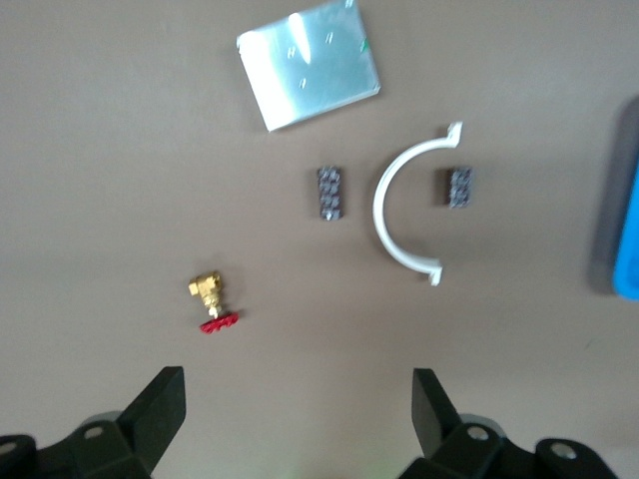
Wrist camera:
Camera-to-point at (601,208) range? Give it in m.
0.501 m
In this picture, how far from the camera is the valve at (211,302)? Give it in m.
0.500 m
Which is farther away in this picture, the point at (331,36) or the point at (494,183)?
the point at (494,183)
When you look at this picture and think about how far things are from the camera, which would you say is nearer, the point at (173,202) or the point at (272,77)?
the point at (272,77)
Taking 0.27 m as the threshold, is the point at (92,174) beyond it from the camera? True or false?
true
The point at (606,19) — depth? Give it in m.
0.441 m
